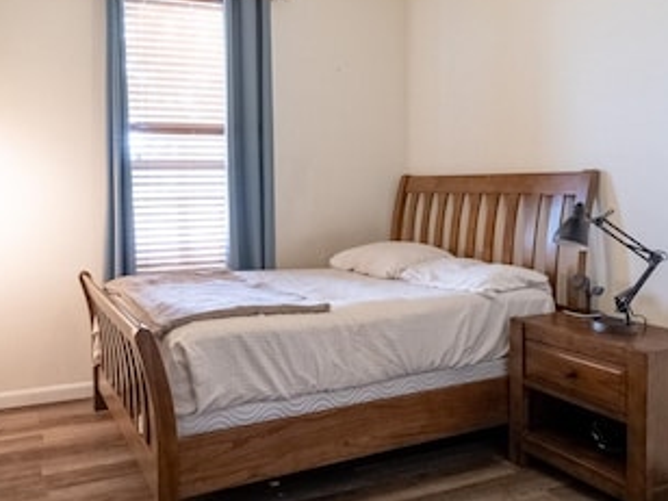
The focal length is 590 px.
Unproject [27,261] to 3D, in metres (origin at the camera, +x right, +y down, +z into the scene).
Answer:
(-1.74, 0.06, 3.15)

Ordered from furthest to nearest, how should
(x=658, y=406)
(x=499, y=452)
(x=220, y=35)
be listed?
(x=220, y=35)
(x=499, y=452)
(x=658, y=406)

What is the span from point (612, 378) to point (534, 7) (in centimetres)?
197

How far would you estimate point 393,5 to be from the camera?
4.14 meters

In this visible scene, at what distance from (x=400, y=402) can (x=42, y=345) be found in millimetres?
2036

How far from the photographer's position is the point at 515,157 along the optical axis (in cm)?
342

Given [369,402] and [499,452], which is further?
[499,452]

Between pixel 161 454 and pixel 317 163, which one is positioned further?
pixel 317 163

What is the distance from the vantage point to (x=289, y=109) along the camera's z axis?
3799 millimetres

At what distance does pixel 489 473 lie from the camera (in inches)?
106

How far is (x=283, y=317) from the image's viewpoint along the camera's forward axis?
7.45 feet

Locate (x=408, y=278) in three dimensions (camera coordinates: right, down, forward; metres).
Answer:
(0.37, 0.13, 3.19)

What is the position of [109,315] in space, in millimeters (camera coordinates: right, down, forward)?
(-1020, 284, 2573)

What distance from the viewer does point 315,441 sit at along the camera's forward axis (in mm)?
2328

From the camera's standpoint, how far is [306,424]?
2296mm

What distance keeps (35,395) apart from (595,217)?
3.07 m

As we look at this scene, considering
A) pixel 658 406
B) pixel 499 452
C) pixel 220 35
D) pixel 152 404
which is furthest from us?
pixel 220 35

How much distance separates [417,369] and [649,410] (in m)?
0.81

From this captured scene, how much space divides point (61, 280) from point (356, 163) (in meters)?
2.07

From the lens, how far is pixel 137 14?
328 cm

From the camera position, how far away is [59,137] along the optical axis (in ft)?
10.4

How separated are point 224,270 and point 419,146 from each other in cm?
165
